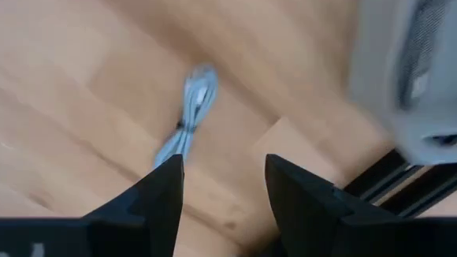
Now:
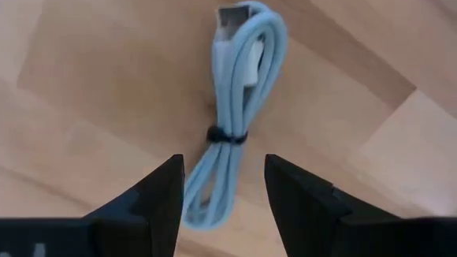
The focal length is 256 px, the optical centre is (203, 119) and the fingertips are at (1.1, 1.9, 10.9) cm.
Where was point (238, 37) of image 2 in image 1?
[196, 83]
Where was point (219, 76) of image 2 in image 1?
[185, 98]
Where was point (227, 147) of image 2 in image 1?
[185, 133]
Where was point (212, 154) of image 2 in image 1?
[177, 136]
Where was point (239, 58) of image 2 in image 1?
[195, 92]
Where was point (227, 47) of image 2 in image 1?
[190, 88]
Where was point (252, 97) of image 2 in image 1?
[203, 108]
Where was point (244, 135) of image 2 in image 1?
[194, 127]
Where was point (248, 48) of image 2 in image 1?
[199, 88]
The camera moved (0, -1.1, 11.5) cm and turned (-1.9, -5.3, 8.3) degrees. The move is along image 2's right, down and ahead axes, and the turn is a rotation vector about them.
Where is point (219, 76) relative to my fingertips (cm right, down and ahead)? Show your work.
Match in image 1: (185, 98)
Lens distortion: small, but the point shifts too little to triangulate reliably
Depth by eye ≈ 9.9 cm
Right of the camera = (x − centre x) × depth / focal length = (219 − 203) × 9.9 / 256 = 0.6 cm
Down from the camera = (y − centre y) × depth / focal length = (76 − 119) × 9.9 / 256 = -1.7 cm
Offset = (right, down, depth) − fingertips = (0.6, -1.7, 9.9) − (1.1, 1.9, 10.9) = (-0.5, -3.6, -1.0) cm
Is that point where the fingertips would close? no
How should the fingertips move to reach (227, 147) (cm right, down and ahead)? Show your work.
Match in image 1: (185, 133)
Lens distortion: small, but the point shifts too little to triangulate reliably
Depth by eye ≈ 11.3 cm
Right of the camera = (x − centre x) × depth / focal length = (227 − 203) × 11.3 / 256 = 1.1 cm
Down from the camera = (y − centre y) × depth / focal length = (147 − 119) × 11.3 / 256 = 1.2 cm
Offset = (right, down, depth) − fingertips = (1.1, 1.2, 11.3) − (1.1, 1.9, 10.9) = (0.0, -0.7, 0.4) cm
Is that point where the fingertips would close? maybe
